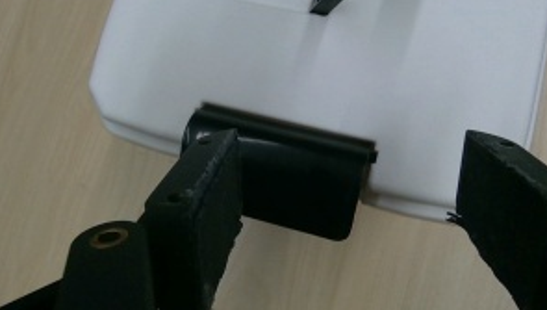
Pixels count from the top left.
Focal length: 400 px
In three-dimensional space, how far apart are the spot at pixel (418, 245) and the spot at pixel (26, 12)?
Somewhere around 373 millimetres.

How far off is the spot at pixel (484, 216) from whoever took this picture?
Roughly 88 millimetres.

From where this photo was taken, how far away is the spot at pixel (203, 249)?
77 millimetres from the camera.

I wonder if the spot at pixel (101, 45) is further away from the camera than the spot at pixel (26, 12).
No.

